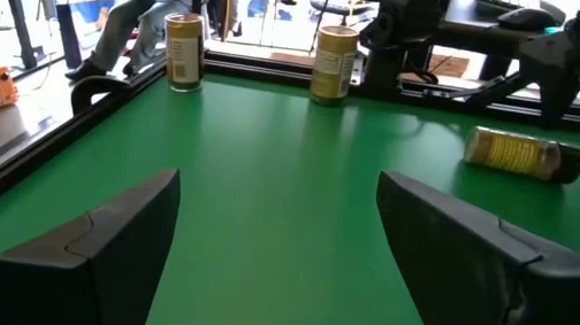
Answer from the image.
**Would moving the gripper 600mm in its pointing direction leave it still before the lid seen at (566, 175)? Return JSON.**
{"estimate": false}

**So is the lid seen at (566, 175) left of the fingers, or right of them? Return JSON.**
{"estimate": "right"}

